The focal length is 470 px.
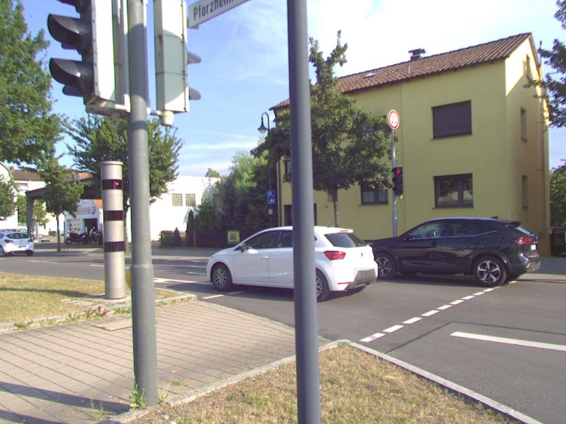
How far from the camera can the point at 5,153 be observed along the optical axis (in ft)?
40.4

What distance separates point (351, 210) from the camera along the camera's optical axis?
2160 centimetres

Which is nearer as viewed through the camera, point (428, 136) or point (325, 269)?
point (325, 269)

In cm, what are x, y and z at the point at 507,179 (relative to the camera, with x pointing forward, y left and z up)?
(1772, -818, 114)

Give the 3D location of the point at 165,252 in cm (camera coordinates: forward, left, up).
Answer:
(2829, 711, -236)

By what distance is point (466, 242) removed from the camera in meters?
11.4

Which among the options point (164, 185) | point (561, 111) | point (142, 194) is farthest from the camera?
point (164, 185)

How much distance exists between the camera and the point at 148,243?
3.56 meters

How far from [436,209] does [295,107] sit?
17745 mm

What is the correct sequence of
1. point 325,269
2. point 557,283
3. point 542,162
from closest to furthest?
point 325,269 → point 557,283 → point 542,162

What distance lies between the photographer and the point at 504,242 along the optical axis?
10.9 m

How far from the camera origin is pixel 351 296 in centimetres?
853

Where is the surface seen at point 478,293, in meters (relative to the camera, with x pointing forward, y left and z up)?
(9.92, -4.03, -1.65)

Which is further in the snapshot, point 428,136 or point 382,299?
point 428,136

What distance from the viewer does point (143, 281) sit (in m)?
13.2

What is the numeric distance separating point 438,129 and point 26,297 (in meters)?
16.0

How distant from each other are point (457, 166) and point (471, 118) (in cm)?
178

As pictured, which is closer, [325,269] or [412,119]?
[325,269]

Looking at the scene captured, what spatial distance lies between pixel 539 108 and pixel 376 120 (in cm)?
1155

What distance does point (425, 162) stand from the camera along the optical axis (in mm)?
19496

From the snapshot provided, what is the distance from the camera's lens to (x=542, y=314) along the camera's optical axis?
304 inches

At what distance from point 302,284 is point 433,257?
4237mm

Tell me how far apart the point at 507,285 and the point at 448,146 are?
9.26 meters
